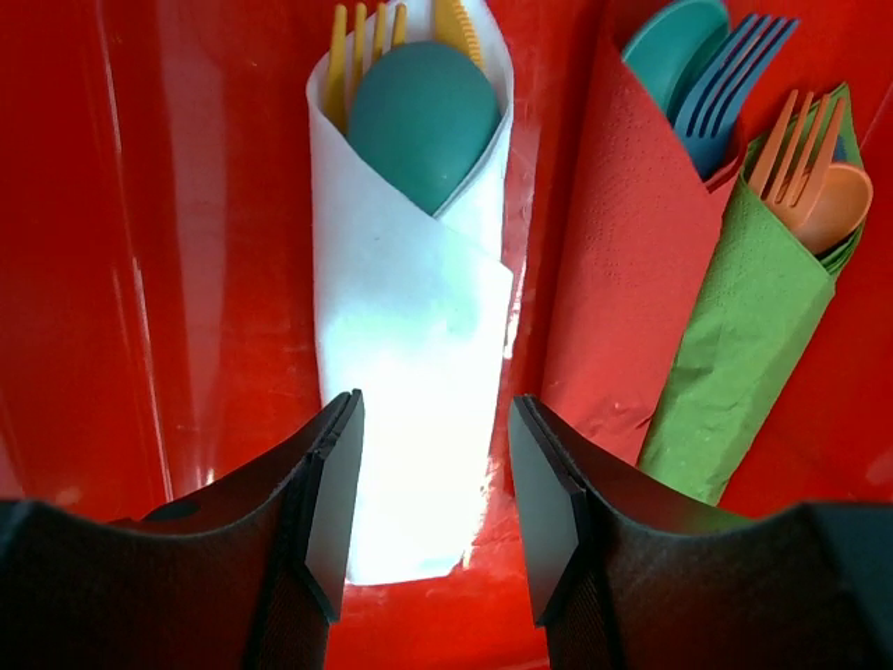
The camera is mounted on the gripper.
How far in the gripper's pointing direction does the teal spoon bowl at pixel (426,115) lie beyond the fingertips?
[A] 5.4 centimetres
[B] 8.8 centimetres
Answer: A
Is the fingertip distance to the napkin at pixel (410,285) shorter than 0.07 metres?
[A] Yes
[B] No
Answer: A
